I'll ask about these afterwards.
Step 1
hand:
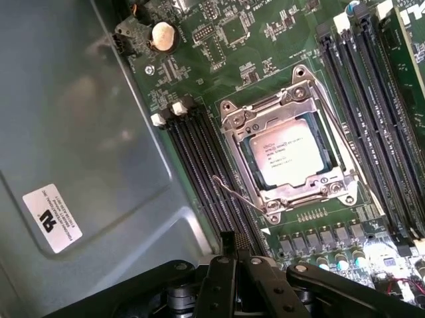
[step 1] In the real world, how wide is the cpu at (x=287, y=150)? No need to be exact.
43 millimeters
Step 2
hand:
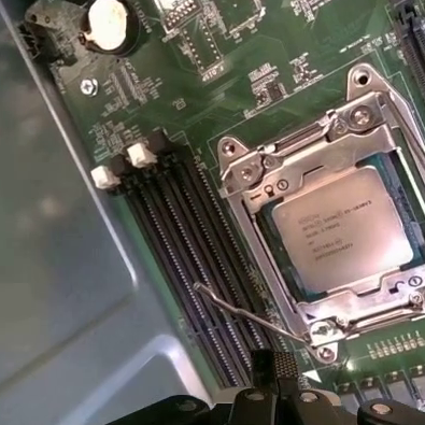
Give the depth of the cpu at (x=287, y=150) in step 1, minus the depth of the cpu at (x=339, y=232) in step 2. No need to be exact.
24 millimeters
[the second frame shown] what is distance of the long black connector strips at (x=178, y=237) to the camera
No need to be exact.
183 millimeters
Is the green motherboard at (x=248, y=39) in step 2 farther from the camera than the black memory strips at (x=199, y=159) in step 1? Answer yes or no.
no
